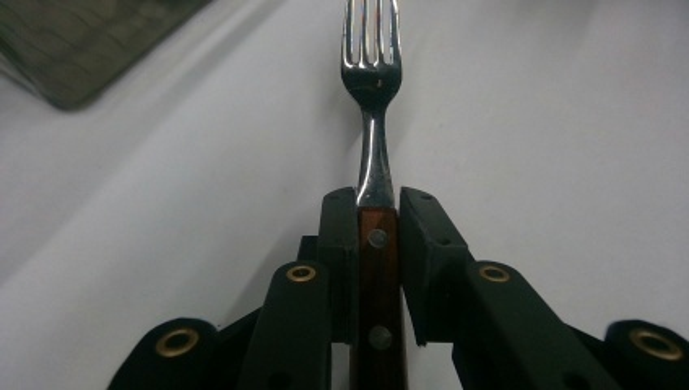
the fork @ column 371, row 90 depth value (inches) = 4.6
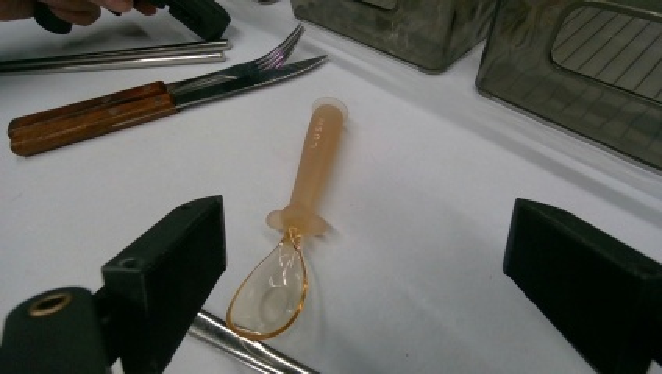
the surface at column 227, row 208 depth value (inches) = 6.6
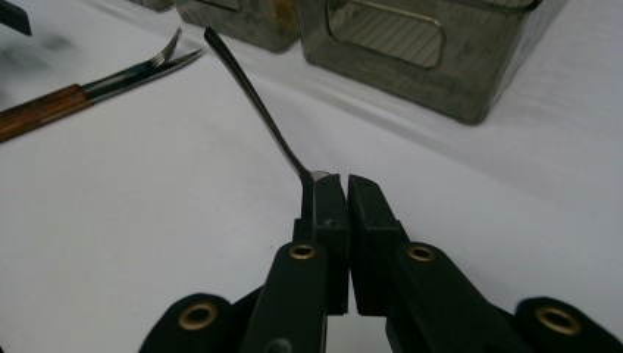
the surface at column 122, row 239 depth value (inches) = 7.5
